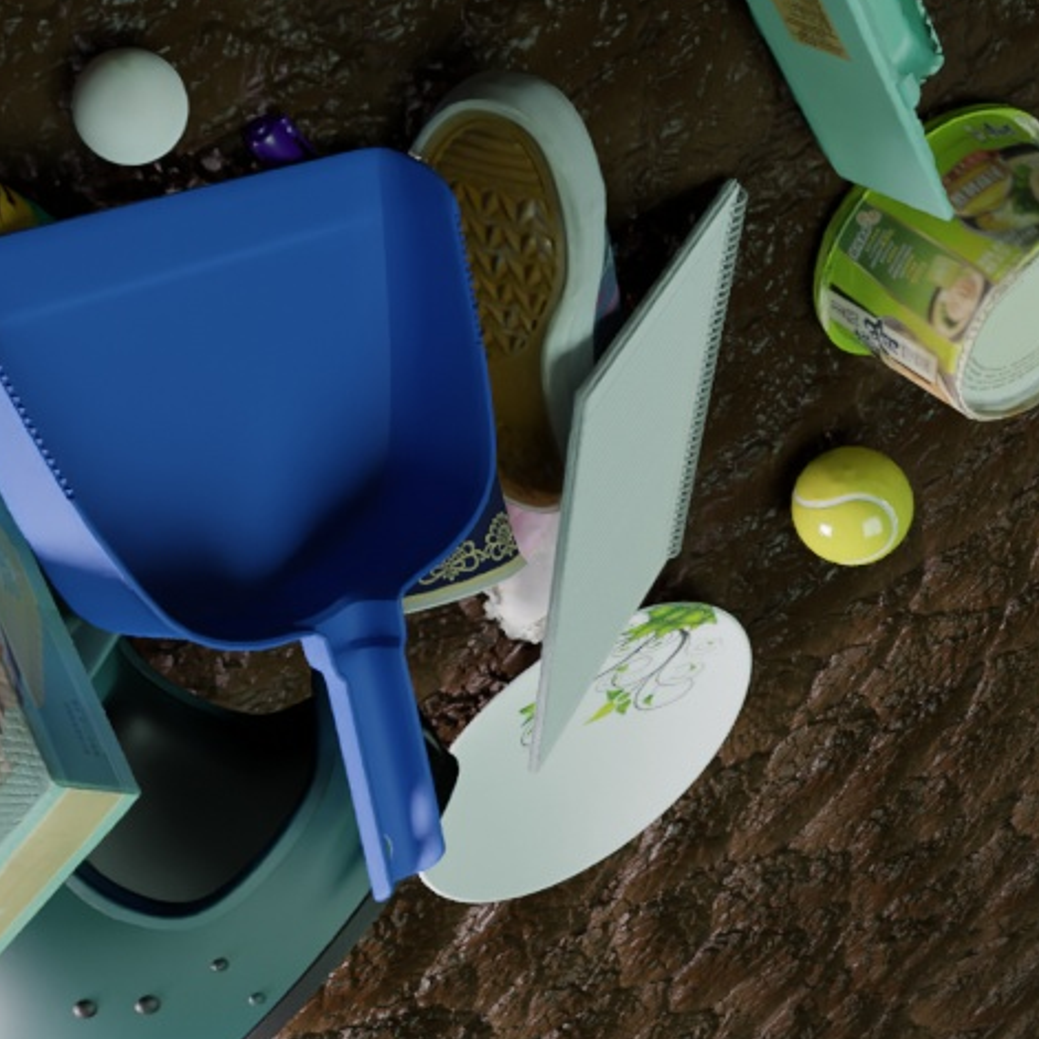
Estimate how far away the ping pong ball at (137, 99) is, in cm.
70.5
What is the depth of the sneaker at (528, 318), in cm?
86.0
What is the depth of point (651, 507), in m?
0.950
